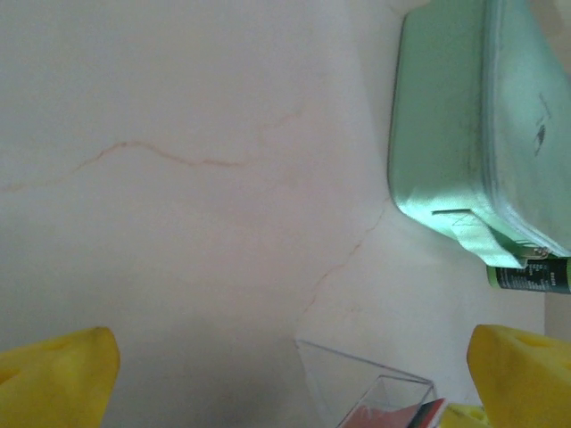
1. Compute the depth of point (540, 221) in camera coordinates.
Around 0.311 m.
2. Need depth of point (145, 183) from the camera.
Around 0.178 m.
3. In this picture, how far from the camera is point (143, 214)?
Around 0.177 m.
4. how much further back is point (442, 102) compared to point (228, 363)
Around 0.084 m.
